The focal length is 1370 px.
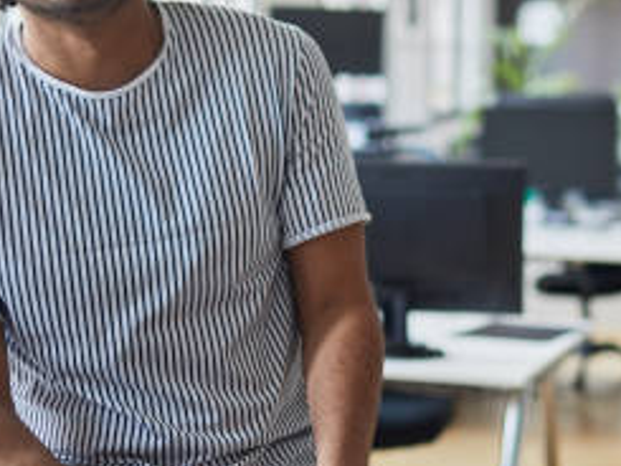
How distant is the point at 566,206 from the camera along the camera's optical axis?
6.18m

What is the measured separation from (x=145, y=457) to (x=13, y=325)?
0.21m

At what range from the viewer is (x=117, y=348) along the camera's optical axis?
1.58 meters

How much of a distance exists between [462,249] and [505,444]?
1.64ft

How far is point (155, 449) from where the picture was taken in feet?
5.24

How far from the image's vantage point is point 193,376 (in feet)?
5.25

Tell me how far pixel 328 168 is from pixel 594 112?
13.7 feet

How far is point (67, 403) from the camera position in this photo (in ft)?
5.33

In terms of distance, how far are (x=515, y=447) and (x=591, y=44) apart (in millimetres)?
11966

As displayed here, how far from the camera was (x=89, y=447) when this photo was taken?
5.29 ft

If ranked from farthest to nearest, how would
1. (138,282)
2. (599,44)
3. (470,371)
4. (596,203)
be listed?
1. (599,44)
2. (596,203)
3. (470,371)
4. (138,282)

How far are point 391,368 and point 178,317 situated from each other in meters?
1.63

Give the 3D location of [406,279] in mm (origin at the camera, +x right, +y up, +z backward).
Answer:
(233, -113, -3312)

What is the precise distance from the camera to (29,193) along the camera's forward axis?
160 centimetres

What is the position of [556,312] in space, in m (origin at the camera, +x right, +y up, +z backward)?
(1.40, -0.46, -7.77)

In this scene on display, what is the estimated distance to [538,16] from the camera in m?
14.4

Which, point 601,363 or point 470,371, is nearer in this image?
point 470,371

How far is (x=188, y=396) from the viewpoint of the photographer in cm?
160

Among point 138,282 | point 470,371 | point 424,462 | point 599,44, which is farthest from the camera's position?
point 599,44

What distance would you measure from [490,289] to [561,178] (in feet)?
8.32

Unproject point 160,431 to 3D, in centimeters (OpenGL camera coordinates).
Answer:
(-17, -23, -160)

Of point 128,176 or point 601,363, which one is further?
point 601,363
